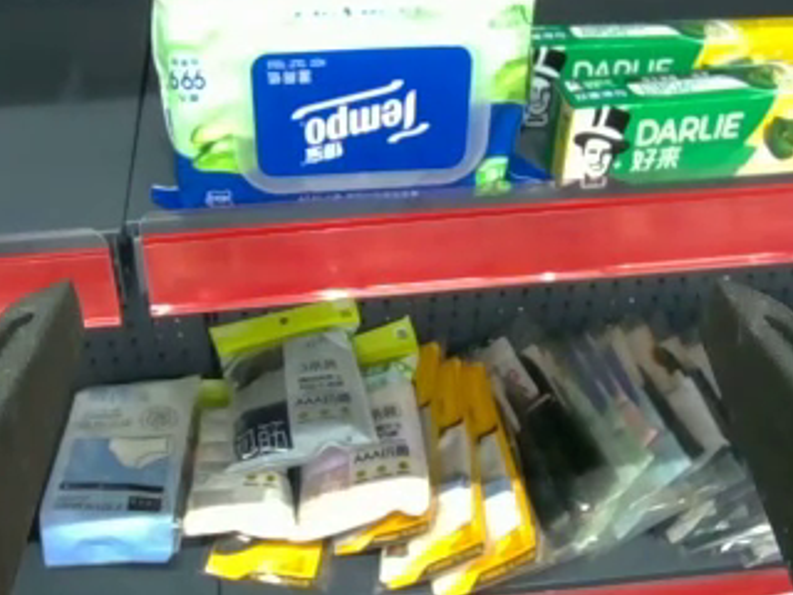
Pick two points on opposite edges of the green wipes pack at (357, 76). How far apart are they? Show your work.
Real size ≈ 17.4 cm
Opposite edges: (160, 78), (529, 76)
Size in pixels = √((529 − 160)² + (78 − 76)²) = 369 px
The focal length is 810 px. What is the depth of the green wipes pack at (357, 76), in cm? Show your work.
Distance = focal length × real size / size in pixels = 810 × 17.4 / 369 = 38.2 cm
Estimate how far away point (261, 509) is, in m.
0.769
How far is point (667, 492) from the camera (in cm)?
93.3
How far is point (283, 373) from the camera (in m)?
0.789
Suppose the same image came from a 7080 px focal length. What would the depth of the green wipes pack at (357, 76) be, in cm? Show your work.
Distance = focal length × real size / size in pixels = 7080 × 17.4 / 369 = 333.9 cm
